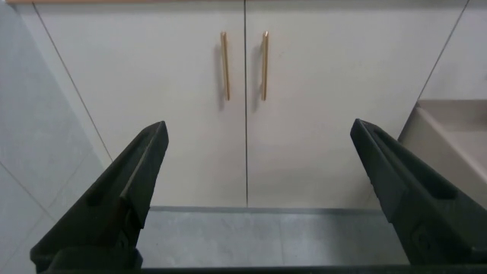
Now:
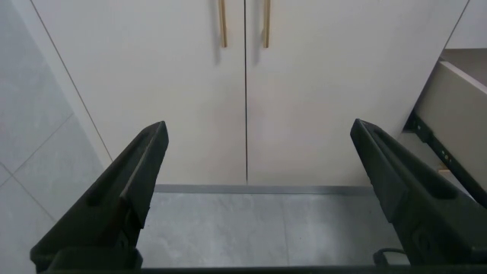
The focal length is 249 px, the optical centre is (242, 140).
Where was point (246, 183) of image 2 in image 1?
[246, 205]
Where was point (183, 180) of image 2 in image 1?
[188, 203]
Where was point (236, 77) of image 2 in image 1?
[237, 120]
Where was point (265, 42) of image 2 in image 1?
[263, 94]
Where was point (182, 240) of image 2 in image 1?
[188, 258]
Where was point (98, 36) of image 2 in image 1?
[117, 88]
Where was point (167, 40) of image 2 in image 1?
[178, 92]
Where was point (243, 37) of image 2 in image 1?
[243, 90]
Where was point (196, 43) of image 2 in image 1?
[203, 94]
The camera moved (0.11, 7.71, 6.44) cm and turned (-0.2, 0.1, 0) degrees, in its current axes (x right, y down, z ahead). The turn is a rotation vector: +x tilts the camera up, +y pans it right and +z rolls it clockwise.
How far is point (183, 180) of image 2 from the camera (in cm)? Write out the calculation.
In image 1: (188, 203)
Lens distortion: small
Corrected for the turn = (188, 203) rotated by (0.2, -0.1, 0) degrees = (188, 202)
Disparity in y = 202 - 180 = 22 px
Pixels from centre = 202 - 140 = 62 px
Depth = (focal length · move down - pixels from centre · move ahead) / disparity = (249 · 7.71 - 62 · 6.44) / 22 = (1919.79 - 399.28) / 22 = 1520.51 / 22 = 69.1 cm
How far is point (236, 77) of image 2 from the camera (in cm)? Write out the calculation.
In image 1: (237, 120)
Lens distortion: small
Corrected for the turn = (237, 120) rotated by (0.2, -0.1, 0) degrees = (237, 119)
Disparity in y = 119 - 77 = 42 px
Pixels from centre = 119 - 140 = -21 px
Depth = (focal length · move down - pixels from centre · move ahead) / disparity = (249 · 7.71 - (-21) · 6.44) / 42 = (1919.79 - (-135.24)) / 42 = 2055.03 / 42 = 48.9 cm
